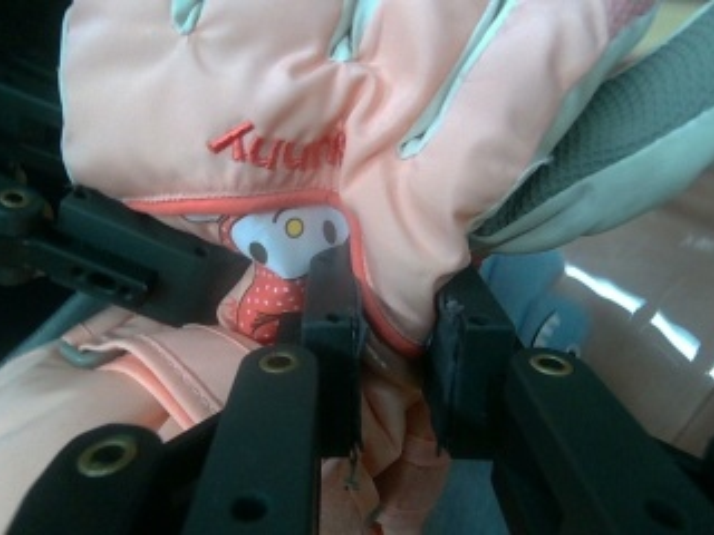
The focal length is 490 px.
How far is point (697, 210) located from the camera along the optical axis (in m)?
0.199

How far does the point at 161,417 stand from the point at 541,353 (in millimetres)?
65

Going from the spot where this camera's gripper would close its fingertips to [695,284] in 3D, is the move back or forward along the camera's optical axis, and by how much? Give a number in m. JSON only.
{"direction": "forward", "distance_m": 0.075}

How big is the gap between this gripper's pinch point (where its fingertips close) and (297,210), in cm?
3.0

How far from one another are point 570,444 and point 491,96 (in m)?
0.052

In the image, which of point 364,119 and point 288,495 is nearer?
point 288,495

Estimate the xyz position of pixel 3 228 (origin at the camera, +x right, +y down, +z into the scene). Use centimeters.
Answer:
(-6.5, -0.7, 8.6)

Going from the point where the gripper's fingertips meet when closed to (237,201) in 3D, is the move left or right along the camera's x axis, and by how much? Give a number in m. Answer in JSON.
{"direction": "left", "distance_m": 0.027}

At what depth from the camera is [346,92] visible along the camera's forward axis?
0.086m

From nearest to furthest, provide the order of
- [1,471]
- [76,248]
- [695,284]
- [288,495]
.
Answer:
[288,495]
[1,471]
[76,248]
[695,284]

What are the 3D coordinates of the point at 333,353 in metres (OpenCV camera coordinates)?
(-0.004, 0.013, 0.075)

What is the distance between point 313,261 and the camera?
0.094 m

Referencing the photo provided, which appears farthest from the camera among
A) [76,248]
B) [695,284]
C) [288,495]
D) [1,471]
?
[695,284]

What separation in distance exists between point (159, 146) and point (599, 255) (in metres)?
0.184

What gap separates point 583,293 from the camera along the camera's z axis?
202mm

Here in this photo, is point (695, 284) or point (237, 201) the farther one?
point (695, 284)

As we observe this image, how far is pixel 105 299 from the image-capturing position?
8.6 centimetres

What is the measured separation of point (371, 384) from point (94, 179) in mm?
66

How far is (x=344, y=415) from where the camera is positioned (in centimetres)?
7.7

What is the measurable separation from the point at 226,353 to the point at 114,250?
2.7cm

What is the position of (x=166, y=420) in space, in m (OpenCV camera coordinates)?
(-0.034, 0.027, 0.084)

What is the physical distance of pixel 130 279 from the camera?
0.274 feet

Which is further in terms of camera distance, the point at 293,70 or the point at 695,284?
the point at 695,284

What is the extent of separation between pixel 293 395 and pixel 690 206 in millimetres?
205

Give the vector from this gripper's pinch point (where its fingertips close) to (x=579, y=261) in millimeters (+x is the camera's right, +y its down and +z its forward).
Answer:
(89, -9, 96)

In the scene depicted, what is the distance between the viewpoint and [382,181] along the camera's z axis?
0.087m

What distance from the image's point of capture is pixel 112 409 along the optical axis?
0.083 meters
